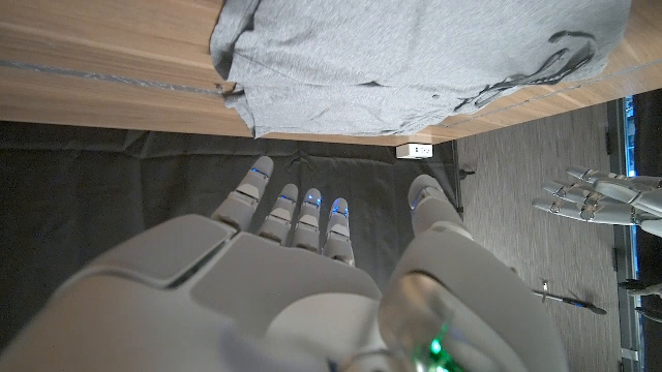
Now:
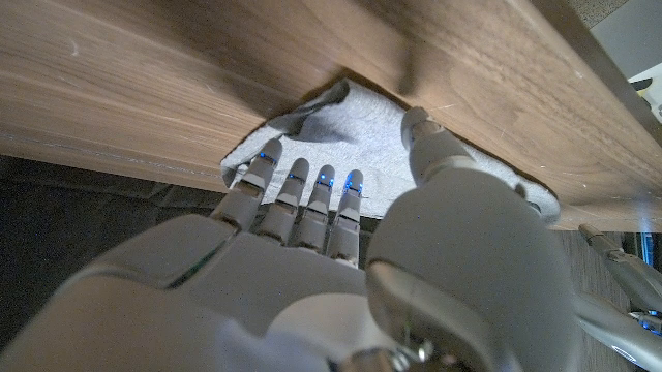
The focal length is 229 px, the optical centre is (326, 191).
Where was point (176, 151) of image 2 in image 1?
[146, 25]
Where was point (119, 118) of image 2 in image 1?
out of view
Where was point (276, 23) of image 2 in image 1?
out of view
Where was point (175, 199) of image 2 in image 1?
[157, 148]
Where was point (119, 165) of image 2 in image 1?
[74, 99]
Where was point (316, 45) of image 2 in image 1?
out of view
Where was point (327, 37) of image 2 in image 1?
out of view
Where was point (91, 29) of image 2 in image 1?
out of view
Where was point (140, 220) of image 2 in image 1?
[121, 177]
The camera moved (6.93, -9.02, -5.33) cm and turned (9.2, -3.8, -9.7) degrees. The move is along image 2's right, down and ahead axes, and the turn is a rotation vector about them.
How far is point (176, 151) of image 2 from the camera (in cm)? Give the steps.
In image 1: (146, 25)
Lens distortion: small, but non-square pixels can throw off triangulation
Depth by eye ≈ 31.8 cm
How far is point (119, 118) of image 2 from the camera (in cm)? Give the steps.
In image 1: out of view, so can't triangulate
Depth by eye ≈ 22.9 cm
